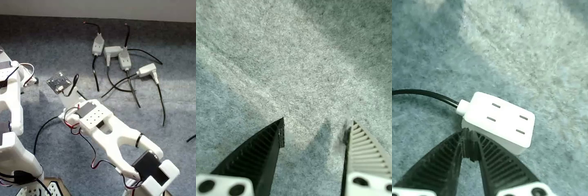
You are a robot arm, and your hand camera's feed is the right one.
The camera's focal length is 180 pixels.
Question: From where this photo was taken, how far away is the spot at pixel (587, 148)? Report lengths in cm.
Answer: 15.5 centimetres.

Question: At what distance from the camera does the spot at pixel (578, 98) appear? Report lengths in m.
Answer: 0.155 metres.

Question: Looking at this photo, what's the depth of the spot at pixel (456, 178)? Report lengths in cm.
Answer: 9.5 centimetres.

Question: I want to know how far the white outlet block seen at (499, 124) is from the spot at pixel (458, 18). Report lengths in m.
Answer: 0.093 metres.

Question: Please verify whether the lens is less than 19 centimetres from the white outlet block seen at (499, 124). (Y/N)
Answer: Y.

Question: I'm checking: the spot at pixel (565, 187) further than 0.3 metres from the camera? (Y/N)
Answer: N.

